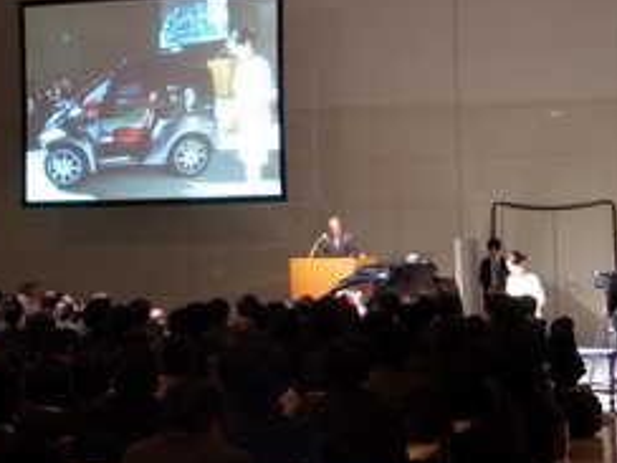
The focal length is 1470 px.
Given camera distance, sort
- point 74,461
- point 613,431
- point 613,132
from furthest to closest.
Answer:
point 613,132 > point 613,431 > point 74,461

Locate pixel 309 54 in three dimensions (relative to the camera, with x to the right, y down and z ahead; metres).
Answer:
(0.01, -2.20, 18.30)

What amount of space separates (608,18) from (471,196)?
8.51ft

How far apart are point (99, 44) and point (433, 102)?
4131mm

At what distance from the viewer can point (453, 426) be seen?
7709 mm

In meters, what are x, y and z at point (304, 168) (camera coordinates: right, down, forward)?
(-0.05, -0.78, 18.24)

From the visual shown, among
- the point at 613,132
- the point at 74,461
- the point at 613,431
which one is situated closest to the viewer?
the point at 74,461

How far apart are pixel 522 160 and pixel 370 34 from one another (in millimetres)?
2397

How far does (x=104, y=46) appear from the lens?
17868 millimetres

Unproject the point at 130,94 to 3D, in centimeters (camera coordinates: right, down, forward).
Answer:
(-217, -166, 1775)

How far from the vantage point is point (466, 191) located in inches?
701

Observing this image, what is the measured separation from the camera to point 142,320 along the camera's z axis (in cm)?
1026

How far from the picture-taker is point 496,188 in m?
17.7

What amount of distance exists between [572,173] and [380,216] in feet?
7.58

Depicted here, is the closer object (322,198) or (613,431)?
(613,431)

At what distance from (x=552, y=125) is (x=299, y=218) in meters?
3.21

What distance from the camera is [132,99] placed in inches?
698

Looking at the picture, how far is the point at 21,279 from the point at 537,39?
23.3 ft

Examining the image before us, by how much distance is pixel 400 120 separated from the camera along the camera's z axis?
1801 cm

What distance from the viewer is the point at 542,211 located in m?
17.6

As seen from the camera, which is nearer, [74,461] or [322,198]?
[74,461]

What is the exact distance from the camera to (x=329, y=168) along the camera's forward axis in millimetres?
18155

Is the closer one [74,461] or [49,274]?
[74,461]
